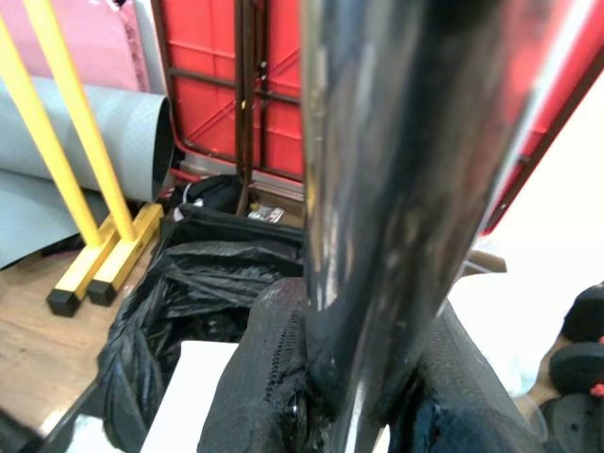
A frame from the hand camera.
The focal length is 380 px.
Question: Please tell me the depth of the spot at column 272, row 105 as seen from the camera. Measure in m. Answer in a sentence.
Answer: Measured from the camera, the spot at column 272, row 105 is 0.911 m away.

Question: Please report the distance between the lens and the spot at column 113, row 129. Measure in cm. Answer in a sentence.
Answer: The range from the camera to the spot at column 113, row 129 is 88.2 cm.

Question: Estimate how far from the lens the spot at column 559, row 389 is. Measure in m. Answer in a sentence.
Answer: In camera coordinates, the spot at column 559, row 389 has a depth of 0.871 m.

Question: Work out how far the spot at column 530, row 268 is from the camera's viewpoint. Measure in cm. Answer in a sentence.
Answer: From the viewpoint of this photo, the spot at column 530, row 268 is 83.9 cm away.

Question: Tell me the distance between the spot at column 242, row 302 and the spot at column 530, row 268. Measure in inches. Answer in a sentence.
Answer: The real-world distance between the spot at column 242, row 302 and the spot at column 530, row 268 is approximately 24.8 in.

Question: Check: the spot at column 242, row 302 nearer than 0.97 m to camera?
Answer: Yes.

